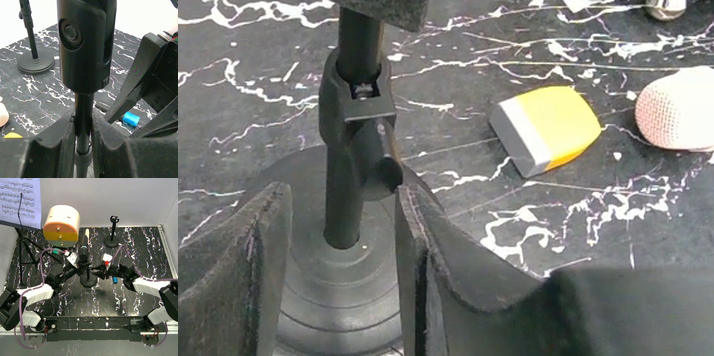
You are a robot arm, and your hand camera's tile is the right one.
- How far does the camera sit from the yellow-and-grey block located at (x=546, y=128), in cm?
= 30.2
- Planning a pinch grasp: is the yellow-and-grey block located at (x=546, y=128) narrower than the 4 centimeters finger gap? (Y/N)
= N
